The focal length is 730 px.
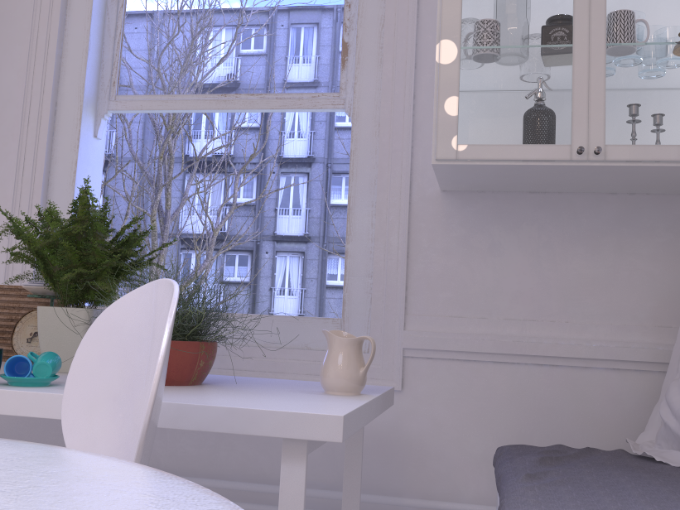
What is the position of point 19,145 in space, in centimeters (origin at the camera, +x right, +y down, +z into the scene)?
(-118, -40, 270)

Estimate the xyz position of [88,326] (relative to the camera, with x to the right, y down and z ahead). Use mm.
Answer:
(-664, 189, 1951)

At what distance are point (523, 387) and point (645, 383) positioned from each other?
0.36m

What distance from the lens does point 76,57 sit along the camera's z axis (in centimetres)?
275

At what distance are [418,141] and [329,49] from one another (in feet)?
1.78

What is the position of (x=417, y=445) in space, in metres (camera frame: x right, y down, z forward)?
(0.24, 0.60, 2.32)

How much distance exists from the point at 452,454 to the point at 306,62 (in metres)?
1.46

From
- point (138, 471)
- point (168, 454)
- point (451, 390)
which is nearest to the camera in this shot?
point (138, 471)

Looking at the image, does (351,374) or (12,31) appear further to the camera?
(12,31)

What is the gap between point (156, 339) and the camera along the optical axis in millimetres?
1156

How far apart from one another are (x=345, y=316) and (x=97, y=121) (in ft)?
4.09

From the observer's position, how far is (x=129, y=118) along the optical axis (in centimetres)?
636

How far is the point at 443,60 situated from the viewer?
2025mm

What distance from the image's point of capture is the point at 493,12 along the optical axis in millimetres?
2011

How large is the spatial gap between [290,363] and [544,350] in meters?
0.81

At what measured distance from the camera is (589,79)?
1940 millimetres

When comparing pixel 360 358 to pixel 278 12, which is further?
pixel 278 12

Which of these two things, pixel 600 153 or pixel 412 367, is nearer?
pixel 600 153

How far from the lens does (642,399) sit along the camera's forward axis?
220 centimetres

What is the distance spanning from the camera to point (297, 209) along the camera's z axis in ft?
19.6

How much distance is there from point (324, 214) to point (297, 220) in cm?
23

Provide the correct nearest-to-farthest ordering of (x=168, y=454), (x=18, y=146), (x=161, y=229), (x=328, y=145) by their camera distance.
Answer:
(x=168, y=454), (x=18, y=146), (x=161, y=229), (x=328, y=145)

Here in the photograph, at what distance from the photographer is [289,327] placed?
2.48 m
